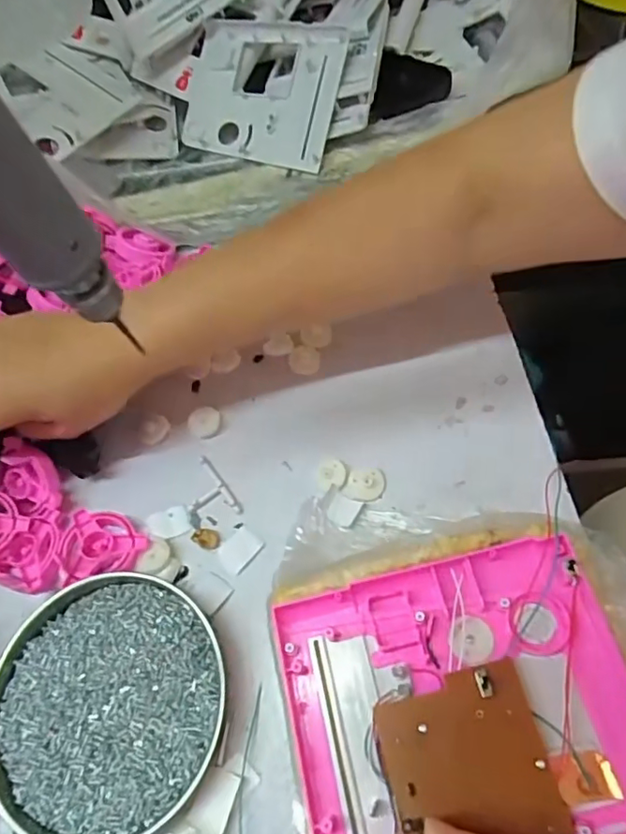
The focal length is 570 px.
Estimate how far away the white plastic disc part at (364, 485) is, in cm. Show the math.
Endpoints: (342, 489), (385, 489)
Physical size: about 2.8 cm
Size in the image = 385 - 342 = 43 px
Distance = focal length * physical size / size in the image = 570 * 2.8 / 43 = 37.1 cm
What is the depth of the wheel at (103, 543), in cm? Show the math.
Endpoints: (59, 544), (149, 544)
Physical size: about 5.8 cm
Size in the image = 149 - 59 = 90 px
Distance = focal length * physical size / size in the image = 570 * 5.8 / 90 = 36.7 cm
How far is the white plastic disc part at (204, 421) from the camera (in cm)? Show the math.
Endpoints: (187, 422), (222, 422)
Physical size: about 2.5 cm
Size in the image = 222 - 187 = 35 px
Distance = focal length * physical size / size in the image = 570 * 2.5 / 35 = 40.7 cm
